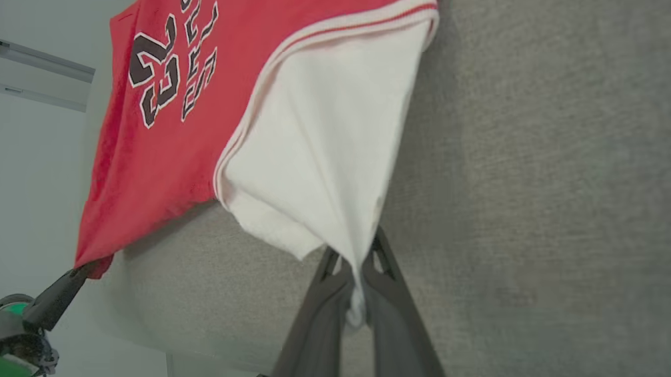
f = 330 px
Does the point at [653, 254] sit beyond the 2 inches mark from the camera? Yes.
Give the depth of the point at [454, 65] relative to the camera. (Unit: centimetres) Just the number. 13.3
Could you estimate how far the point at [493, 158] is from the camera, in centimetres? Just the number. 12.2
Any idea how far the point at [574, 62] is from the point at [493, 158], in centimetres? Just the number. 3.9
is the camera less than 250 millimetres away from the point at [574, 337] Yes.
